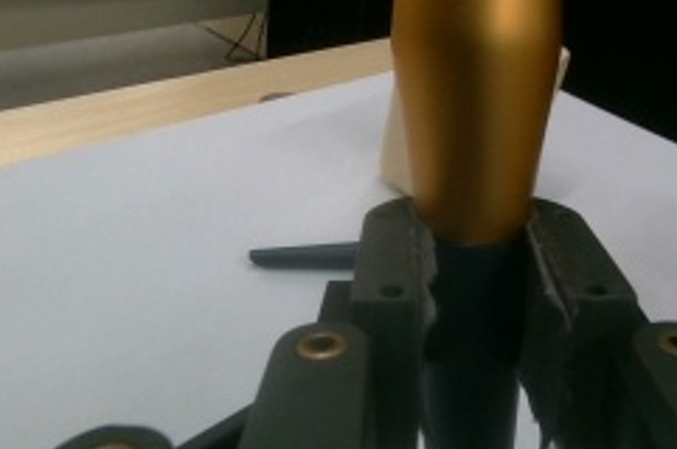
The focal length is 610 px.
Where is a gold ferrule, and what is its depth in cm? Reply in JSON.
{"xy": [473, 37], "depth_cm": 7.2}
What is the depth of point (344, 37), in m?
1.44
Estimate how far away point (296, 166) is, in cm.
40.4
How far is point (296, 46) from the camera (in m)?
1.46
